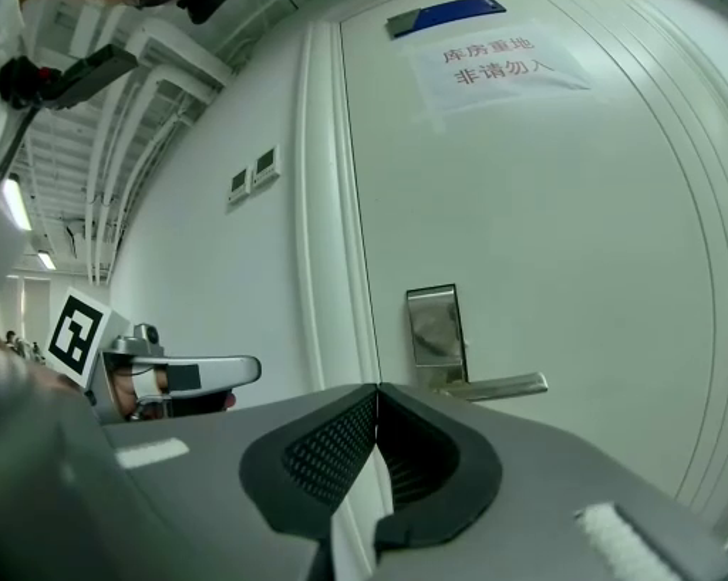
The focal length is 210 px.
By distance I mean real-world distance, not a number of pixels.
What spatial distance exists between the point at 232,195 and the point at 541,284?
688 millimetres

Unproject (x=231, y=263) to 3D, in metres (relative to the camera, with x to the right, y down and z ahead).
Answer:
(-0.340, -0.066, 0.502)

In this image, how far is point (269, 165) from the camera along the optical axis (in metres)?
0.433

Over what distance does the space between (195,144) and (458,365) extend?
1.288 m

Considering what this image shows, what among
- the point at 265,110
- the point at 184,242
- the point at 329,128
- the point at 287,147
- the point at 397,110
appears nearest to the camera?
the point at 397,110

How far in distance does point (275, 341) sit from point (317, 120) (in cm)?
45.9

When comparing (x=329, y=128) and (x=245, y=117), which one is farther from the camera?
(x=245, y=117)

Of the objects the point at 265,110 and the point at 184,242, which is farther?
the point at 184,242

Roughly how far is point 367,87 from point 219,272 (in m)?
0.573

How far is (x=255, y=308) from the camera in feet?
1.476

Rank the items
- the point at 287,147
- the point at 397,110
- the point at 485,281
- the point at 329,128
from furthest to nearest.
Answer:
1. the point at 287,147
2. the point at 329,128
3. the point at 397,110
4. the point at 485,281

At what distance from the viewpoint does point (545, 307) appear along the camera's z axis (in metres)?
0.214

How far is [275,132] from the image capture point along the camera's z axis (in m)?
0.443

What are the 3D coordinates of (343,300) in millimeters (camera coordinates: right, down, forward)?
(-32, 16, 334)

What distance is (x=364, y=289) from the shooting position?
0.327 meters

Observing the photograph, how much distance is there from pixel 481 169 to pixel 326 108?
0.337 metres

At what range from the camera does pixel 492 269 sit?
24.6cm

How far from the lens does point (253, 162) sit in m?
0.473

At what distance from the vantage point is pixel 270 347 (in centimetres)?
42.4

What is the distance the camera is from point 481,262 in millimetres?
253

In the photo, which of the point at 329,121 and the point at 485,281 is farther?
the point at 329,121

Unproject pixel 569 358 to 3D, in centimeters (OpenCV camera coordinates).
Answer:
(25.3, 8.9, 19.6)

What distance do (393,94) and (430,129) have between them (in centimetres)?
12.4
